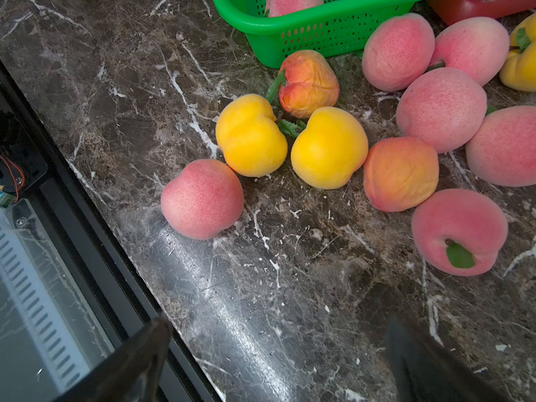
Scanning the image like a line of English text, which would you come to first, the pink peach seen at (201, 200) or the leaf seen at (462, 259)?
A) the pink peach B) the leaf
Answer: A
Which sideways direction, right or left, would bring the gripper nearer to the pink peach seen at (201, 200) as the camera sees it?
A) left B) right
Answer: A
